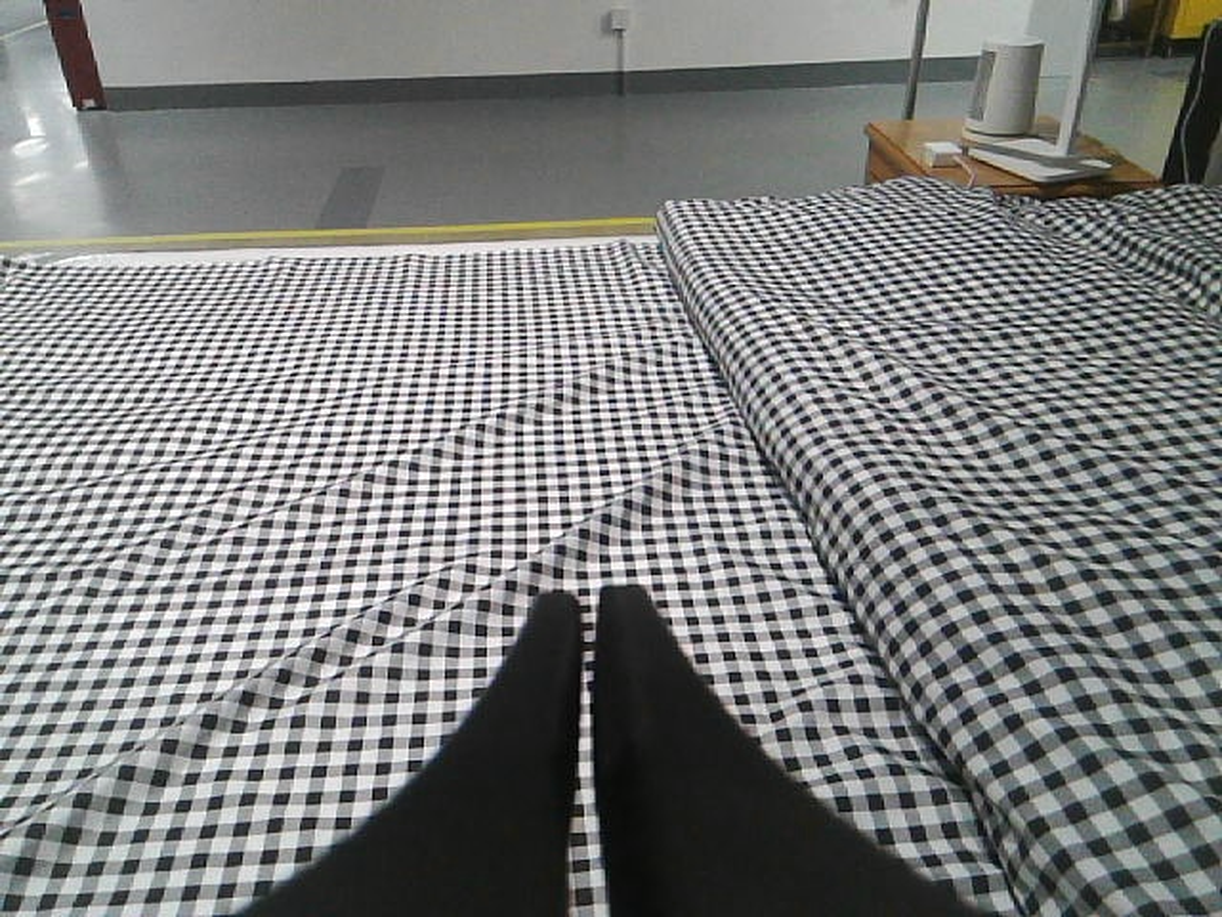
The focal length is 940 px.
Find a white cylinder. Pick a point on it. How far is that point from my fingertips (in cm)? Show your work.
Where the fingertips would meet: at (594, 655), depth ≈ 12.0 cm
White cylinder: at (1007, 75), depth ≈ 183.4 cm
Forward = object depth - fingertip depth = 183.4 - 12.0 = 171.4 cm
Right of the fingertips ≈ 80.0 cm
Down from the fingertips ≈ -69.7 cm
Distance = √(forward² + right² + down²) = √(171.4² + 80.0² + (-69.7)²) = 201.6 cm
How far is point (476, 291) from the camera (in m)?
1.33
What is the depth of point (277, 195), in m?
3.47
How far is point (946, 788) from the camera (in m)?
0.60
